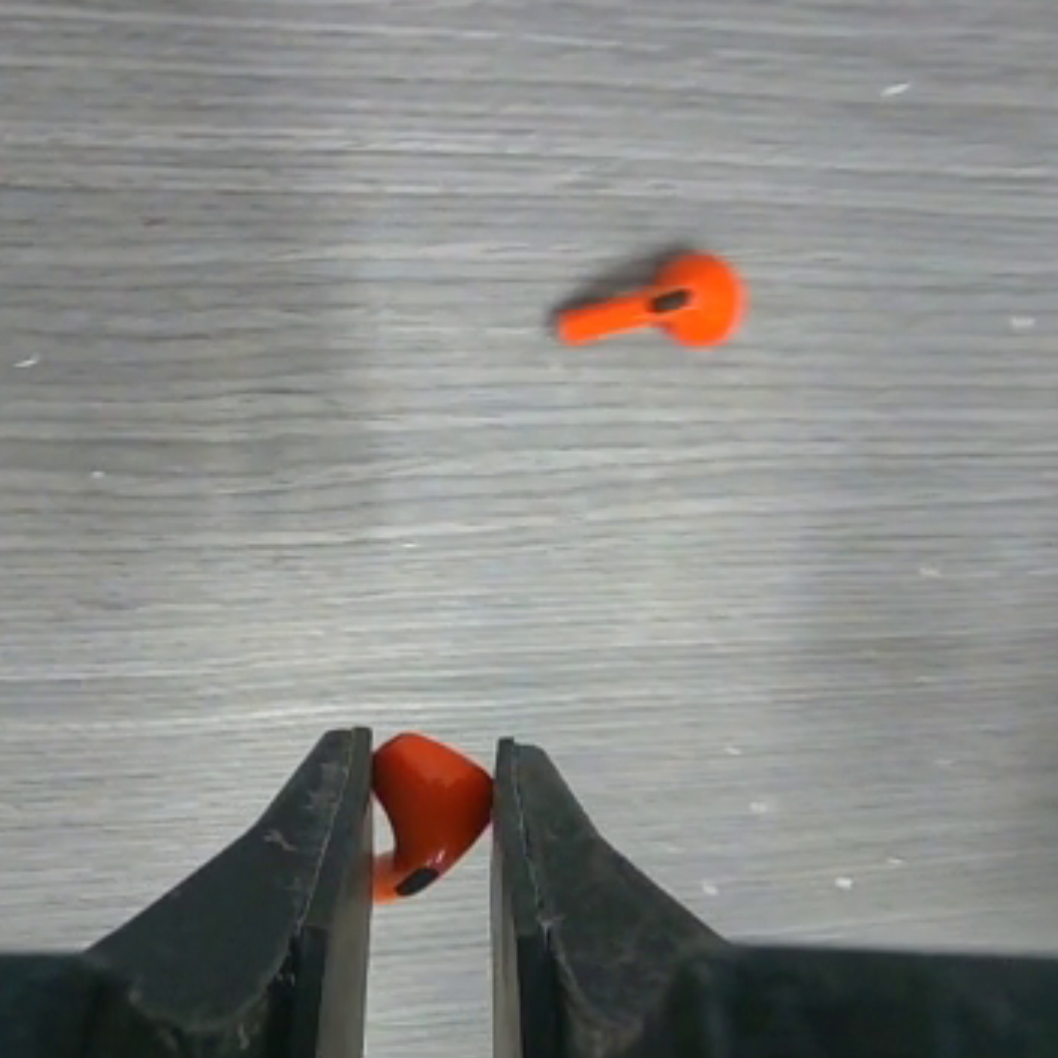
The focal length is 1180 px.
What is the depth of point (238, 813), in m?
0.239
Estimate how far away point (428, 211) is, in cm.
20.1
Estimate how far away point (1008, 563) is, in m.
0.252
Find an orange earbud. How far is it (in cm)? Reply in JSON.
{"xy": [434, 795], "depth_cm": 14.5}
